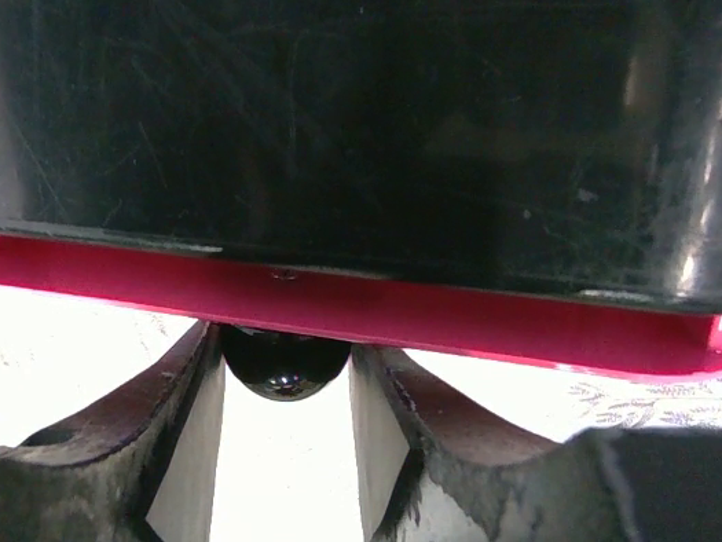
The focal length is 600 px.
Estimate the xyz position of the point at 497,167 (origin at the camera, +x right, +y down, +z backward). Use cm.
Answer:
(1.9, -1.5, -8.6)

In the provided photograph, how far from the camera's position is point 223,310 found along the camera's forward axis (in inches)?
4.56

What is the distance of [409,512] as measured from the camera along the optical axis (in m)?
0.072

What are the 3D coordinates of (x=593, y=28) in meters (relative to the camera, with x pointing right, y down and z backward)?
(0.029, -0.031, -0.078)

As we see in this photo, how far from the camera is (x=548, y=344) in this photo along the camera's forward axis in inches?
4.42

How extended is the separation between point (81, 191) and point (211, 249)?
0.027 m

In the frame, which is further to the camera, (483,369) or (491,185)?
(483,369)

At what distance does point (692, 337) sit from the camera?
0.372 feet

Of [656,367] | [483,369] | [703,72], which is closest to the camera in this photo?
[703,72]

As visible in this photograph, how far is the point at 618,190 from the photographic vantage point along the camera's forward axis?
8.4 centimetres

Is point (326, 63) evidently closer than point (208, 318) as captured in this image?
Yes

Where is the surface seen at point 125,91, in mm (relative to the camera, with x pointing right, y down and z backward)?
(-39, -30, -93)

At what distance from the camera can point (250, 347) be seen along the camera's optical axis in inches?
5.28

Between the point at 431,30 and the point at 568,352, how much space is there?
6.2cm

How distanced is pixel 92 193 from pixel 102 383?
296 mm

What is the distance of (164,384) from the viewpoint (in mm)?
93

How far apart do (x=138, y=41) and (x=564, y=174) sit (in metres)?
0.067

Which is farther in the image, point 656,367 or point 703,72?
point 656,367

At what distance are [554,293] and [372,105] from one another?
0.125 ft

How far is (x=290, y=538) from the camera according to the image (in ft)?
1.204

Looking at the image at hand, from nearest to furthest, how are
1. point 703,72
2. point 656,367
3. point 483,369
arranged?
point 703,72 < point 656,367 < point 483,369

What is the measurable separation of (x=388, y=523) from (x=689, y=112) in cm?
6.9

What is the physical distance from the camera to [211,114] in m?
0.092
